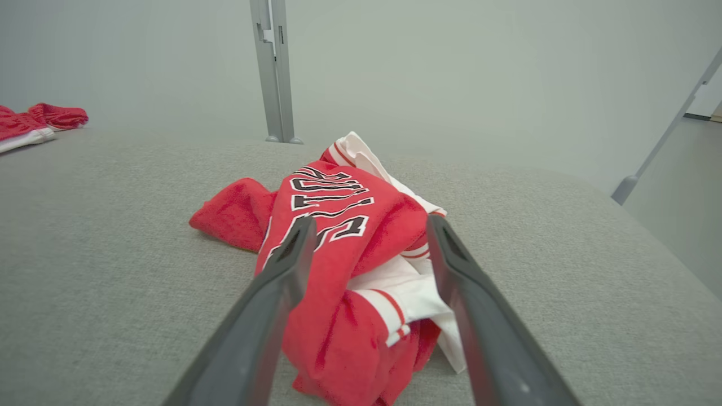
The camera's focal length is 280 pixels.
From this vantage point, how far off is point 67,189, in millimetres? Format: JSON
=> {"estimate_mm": 296}
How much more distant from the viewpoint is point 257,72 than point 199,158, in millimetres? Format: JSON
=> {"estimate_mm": 297}
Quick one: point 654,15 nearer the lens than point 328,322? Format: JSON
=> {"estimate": false}
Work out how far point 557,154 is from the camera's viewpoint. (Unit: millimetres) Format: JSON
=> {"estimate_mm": 723}
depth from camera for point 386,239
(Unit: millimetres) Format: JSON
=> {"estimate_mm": 178}
